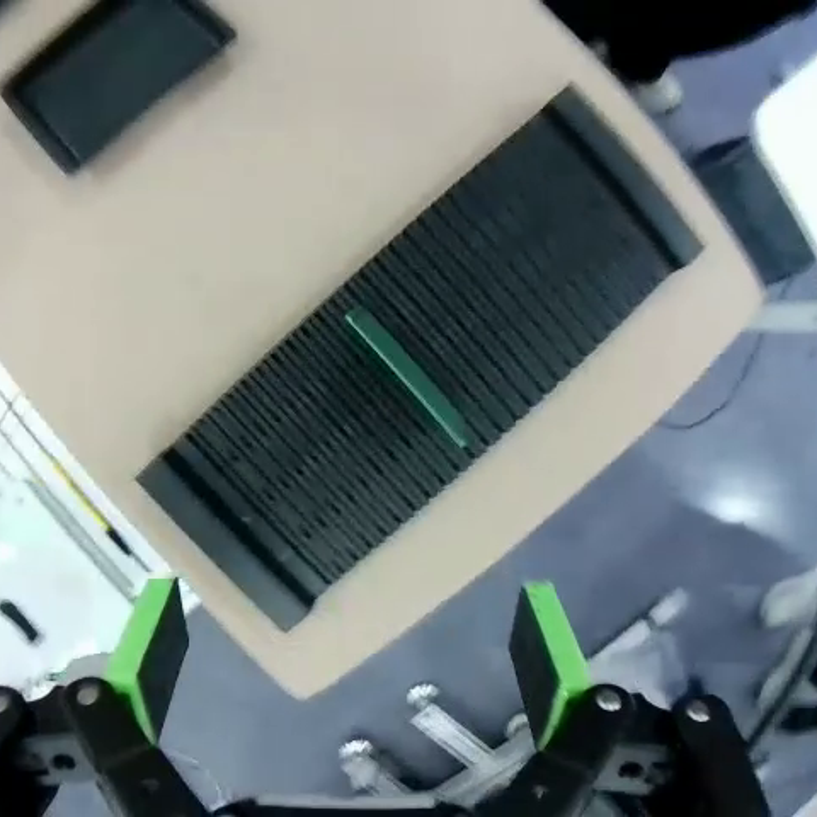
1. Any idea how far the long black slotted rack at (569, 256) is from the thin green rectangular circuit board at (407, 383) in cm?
17.5 centimeters
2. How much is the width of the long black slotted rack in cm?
17.5 centimeters
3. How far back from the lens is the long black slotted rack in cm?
46.5 centimeters
